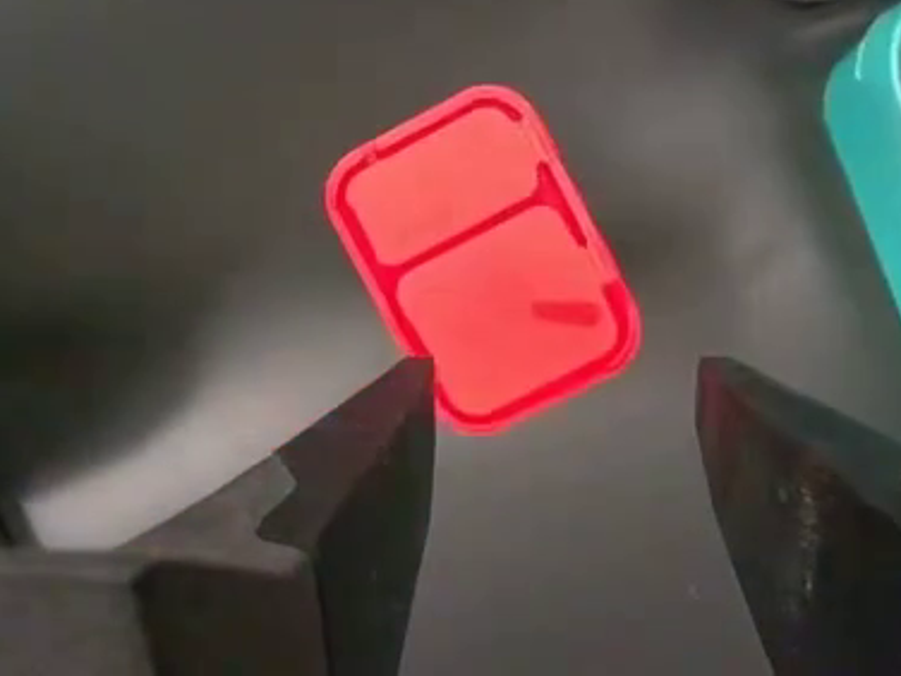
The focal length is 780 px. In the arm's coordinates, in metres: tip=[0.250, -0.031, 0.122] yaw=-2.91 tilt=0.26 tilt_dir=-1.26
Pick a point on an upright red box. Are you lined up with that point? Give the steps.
Upright red box: at (480, 257)
Going straight down, the gripper lands at: (554, 323)
Offset right in the image: about -0.014 m
Offset up in the image: about 0.014 m
Image right, in the arm's axes = (cos(yaw), sin(yaw)) = (cos(-2.91), sin(-2.91)) = (-0.973, -0.230)
Image up, in the arm's axes = (-sin(yaw), cos(yaw)) = (0.230, -0.973)
Move = offset right * image right + offset up * image up = -0.014 * (-0.973, -0.230) + 0.014 * (0.230, -0.973) = (0.017, -0.010) m
Target = tip + move = (0.250, -0.031) + (0.017, -0.010) = (0.267, -0.041) m
Distance to move = sqrt(0.017^2 + (-0.010)^2) = 0.01972 m
Lined up (within 0.02 m)? 0.01972 < 0.02, so yes
